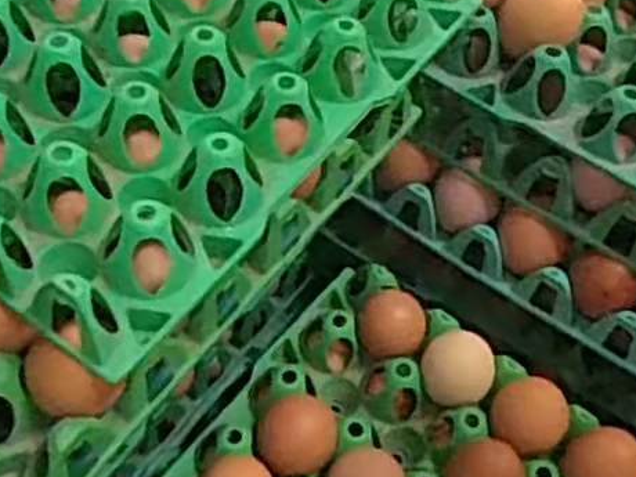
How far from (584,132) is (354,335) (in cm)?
17.1

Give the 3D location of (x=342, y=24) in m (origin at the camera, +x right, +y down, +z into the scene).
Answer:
(0.011, -0.098, 0.447)

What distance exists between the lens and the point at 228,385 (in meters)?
0.685

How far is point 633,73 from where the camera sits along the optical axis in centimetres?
53.9

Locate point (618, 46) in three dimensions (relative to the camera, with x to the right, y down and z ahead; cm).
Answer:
(17.0, -10.9, 56.2)

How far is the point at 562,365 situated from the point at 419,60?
8.91 inches

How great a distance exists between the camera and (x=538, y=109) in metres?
0.518

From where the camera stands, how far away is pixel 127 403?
16.59 inches

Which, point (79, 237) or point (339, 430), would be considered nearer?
point (79, 237)

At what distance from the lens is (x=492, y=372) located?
0.566m

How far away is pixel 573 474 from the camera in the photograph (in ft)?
1.789

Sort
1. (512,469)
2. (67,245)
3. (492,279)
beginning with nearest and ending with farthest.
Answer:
(67,245)
(512,469)
(492,279)

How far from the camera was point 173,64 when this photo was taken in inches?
18.65

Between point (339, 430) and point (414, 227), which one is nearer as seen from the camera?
point (339, 430)

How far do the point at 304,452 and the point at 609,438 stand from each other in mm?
162

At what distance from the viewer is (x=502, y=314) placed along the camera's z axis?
629mm

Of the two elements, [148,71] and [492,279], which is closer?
[148,71]

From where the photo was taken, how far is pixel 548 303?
57.4 cm

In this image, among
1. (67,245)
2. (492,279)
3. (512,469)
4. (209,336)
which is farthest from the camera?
(492,279)

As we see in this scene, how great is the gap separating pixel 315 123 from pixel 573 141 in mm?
154

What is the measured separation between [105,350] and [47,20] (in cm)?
18.6

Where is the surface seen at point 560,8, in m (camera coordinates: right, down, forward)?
(0.131, -0.124, 0.535)

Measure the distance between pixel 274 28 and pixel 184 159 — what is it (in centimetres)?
9.3
